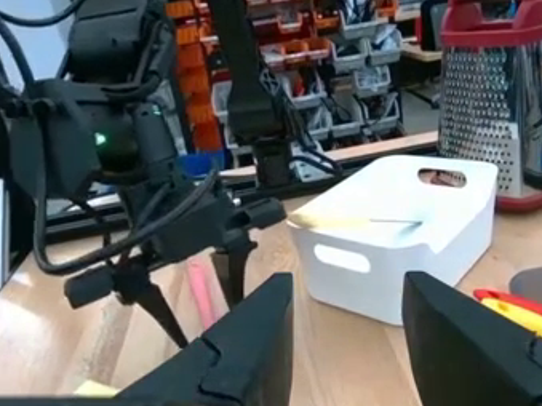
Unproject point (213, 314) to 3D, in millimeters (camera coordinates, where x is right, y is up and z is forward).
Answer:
(-55, -107, 501)

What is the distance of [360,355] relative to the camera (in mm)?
410

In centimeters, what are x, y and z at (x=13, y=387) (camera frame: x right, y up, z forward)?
(-22.4, -16.1, 45.8)

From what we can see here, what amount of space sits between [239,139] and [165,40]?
320 mm

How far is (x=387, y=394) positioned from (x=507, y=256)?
21.7 centimetres

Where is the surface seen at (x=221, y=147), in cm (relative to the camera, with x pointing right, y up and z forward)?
(-23.9, 27.0, 254.3)

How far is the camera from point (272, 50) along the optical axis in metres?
2.252

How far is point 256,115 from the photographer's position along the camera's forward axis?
2.246 feet

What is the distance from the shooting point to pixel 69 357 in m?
0.484

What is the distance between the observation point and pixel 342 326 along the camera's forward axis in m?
0.449

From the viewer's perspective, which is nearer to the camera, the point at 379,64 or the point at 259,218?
the point at 259,218

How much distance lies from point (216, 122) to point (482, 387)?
2.488m

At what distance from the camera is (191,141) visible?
2.600m

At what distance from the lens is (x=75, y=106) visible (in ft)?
1.085

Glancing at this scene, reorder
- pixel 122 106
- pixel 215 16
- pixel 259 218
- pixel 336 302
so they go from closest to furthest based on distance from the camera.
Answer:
pixel 122 106 → pixel 259 218 → pixel 336 302 → pixel 215 16

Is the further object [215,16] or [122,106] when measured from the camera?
[215,16]

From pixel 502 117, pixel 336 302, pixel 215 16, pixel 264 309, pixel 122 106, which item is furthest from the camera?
pixel 215 16

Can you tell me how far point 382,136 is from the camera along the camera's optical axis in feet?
7.836

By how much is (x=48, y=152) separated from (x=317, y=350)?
254mm

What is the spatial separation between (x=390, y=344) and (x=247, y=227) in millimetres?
151

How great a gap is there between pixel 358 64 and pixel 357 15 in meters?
0.203

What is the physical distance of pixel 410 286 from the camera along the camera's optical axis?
0.324 ft

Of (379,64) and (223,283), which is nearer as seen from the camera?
(223,283)
